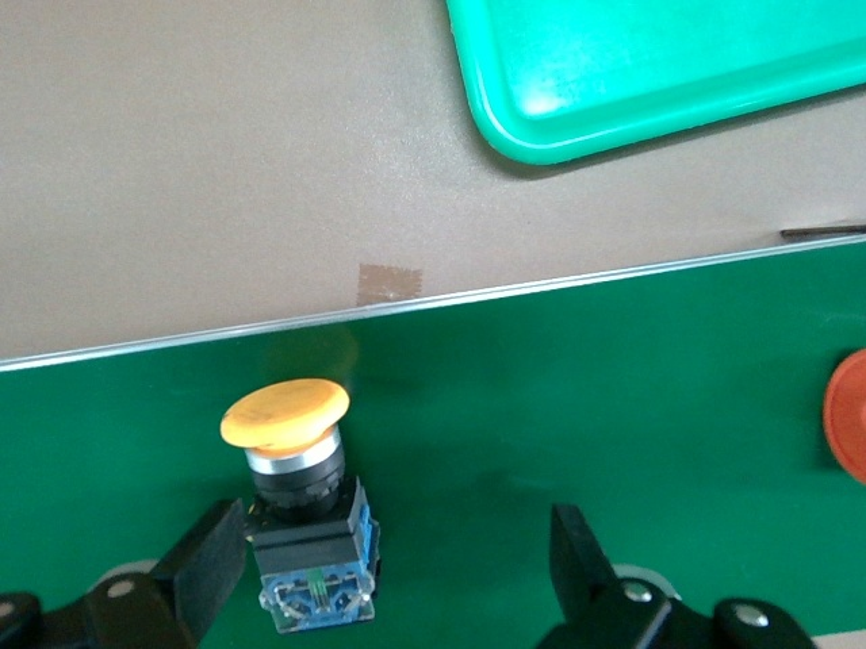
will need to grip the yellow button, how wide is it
About 3.8 cm

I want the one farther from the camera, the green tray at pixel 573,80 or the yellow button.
The green tray

